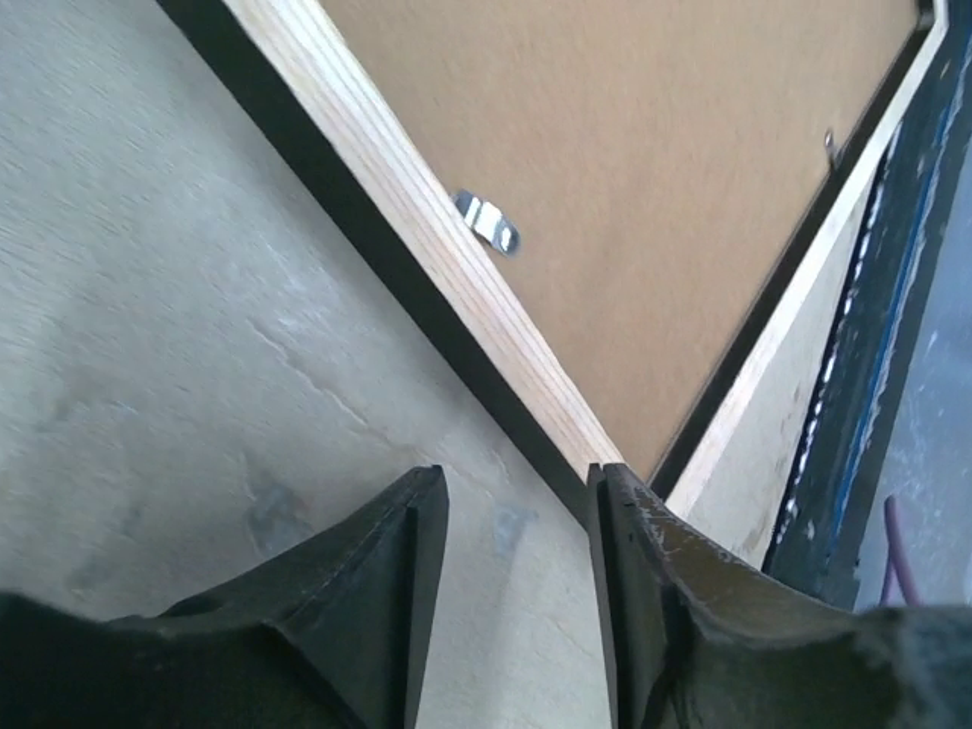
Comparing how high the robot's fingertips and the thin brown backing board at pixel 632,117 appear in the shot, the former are lower.
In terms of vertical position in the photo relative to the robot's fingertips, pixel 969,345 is further up.
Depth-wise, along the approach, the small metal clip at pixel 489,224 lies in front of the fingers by 48 millimetres.
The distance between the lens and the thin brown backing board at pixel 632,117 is 187 millimetres.
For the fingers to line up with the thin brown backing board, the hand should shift 30 millimetres right.
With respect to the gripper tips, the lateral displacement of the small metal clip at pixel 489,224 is 8 millimetres left.
